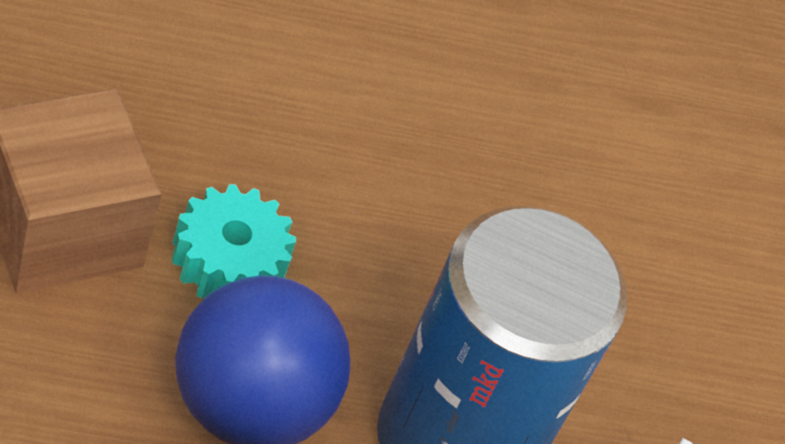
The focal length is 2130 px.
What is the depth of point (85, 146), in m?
0.825
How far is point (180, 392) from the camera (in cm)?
80.4
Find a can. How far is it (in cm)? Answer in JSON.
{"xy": [506, 333], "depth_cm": 73.6}
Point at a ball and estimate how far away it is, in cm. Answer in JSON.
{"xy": [263, 362], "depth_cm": 77.7}
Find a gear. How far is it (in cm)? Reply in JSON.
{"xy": [230, 240], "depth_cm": 87.6}
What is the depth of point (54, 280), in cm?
84.4
